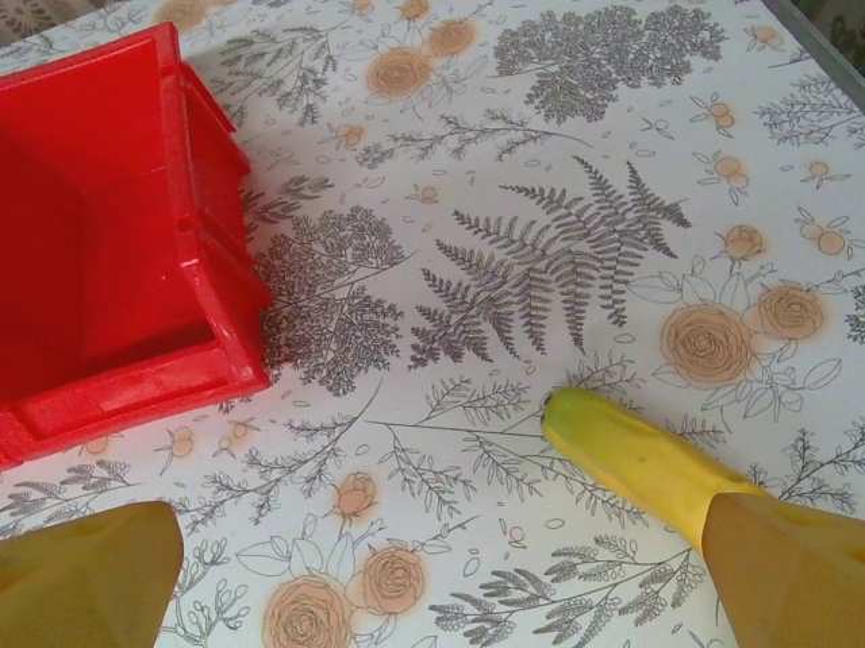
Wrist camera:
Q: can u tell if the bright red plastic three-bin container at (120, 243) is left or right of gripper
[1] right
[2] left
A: [2]
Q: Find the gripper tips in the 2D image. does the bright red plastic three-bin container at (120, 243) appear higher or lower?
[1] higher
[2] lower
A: [1]
